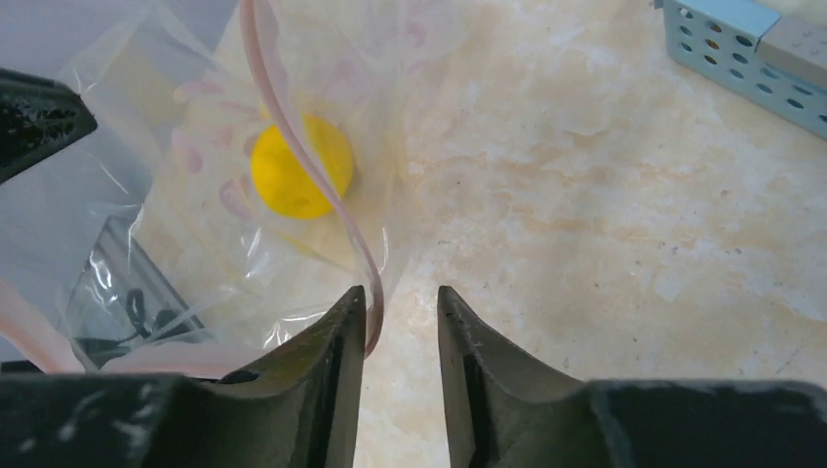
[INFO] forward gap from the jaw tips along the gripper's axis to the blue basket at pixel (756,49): 3.2 in
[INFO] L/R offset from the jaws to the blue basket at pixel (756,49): Right by 5.5 in
